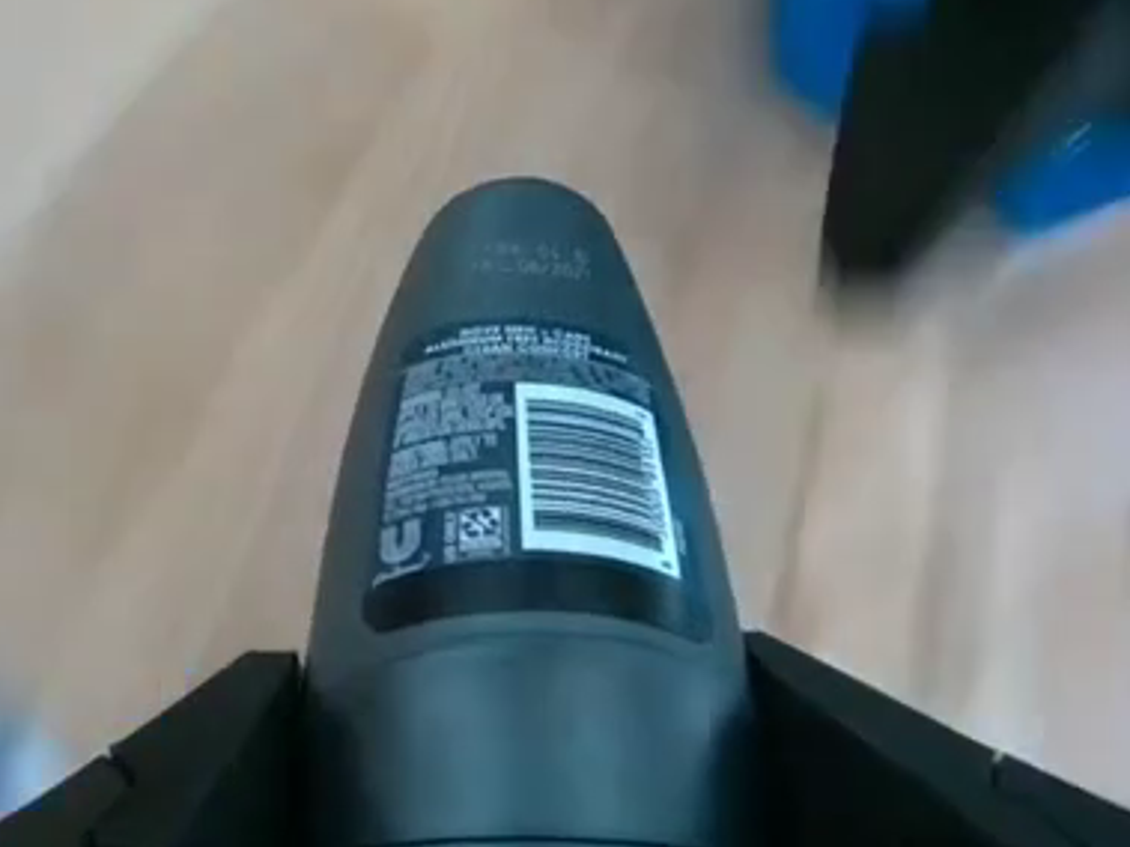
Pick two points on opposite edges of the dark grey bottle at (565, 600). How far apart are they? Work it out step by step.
Real size: about 4.0 cm
Edges: (320, 600), (731, 600)
Size in the image = 731 - 320 = 411 px
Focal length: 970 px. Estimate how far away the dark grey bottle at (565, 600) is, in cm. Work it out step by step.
Distance from the camera = focal length * real size / size in the image = 970 * 4.0 / 411 = 9.4 cm
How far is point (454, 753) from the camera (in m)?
0.079
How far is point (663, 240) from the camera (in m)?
0.265
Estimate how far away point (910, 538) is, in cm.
26.9
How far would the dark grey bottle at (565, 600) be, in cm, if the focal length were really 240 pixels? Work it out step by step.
Distance from the camera = focal length * real size / size in the image = 240 * 4.0 / 411 = 2.3 cm
